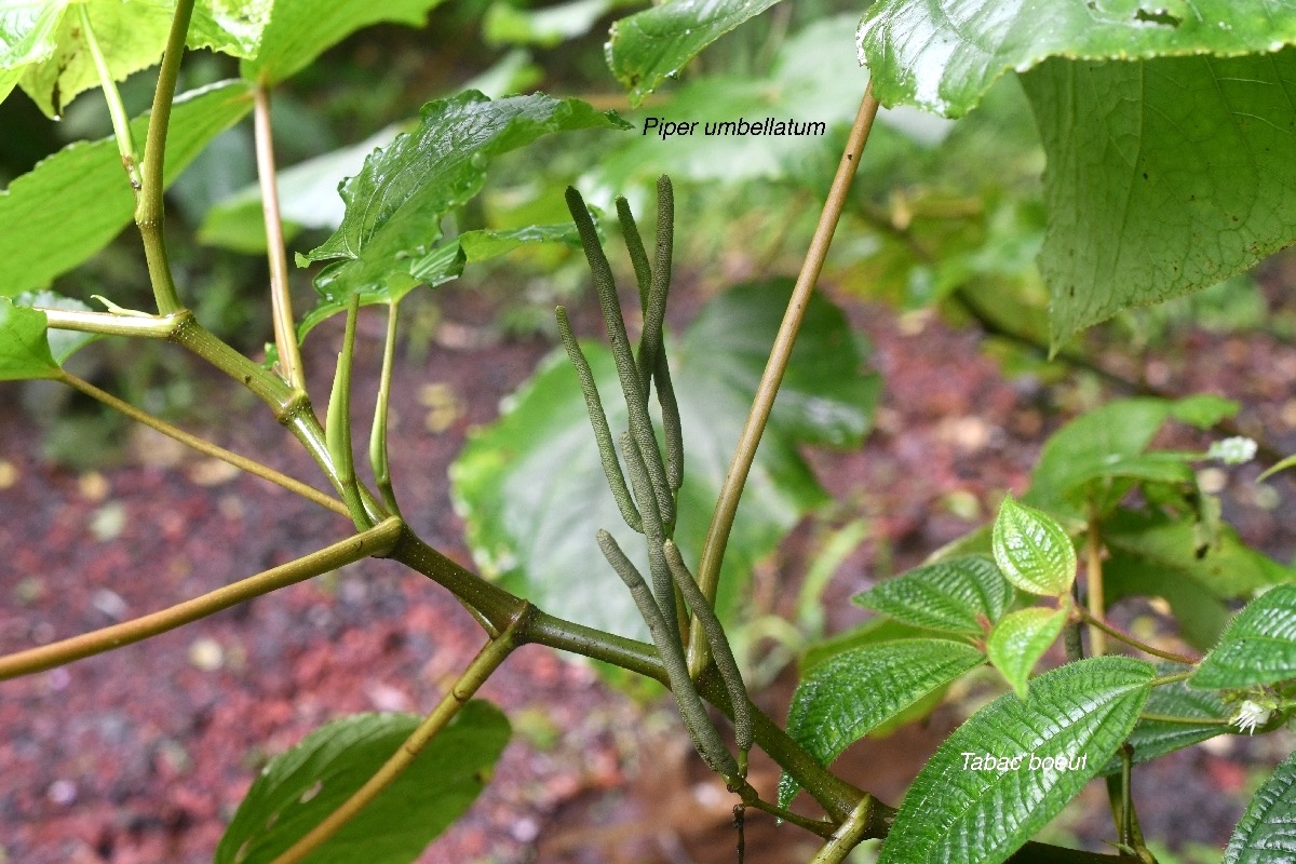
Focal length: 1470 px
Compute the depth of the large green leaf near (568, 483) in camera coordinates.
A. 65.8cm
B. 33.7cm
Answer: A. 65.8cm
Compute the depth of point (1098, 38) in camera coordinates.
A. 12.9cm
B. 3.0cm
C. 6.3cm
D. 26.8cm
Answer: D. 26.8cm
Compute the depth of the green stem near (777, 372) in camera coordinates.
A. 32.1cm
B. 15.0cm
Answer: A. 32.1cm
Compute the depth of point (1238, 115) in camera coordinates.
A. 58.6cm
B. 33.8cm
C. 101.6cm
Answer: B. 33.8cm
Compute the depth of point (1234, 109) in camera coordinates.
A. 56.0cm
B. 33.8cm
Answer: B. 33.8cm
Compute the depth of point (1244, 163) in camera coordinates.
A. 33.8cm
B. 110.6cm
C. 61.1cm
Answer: A. 33.8cm
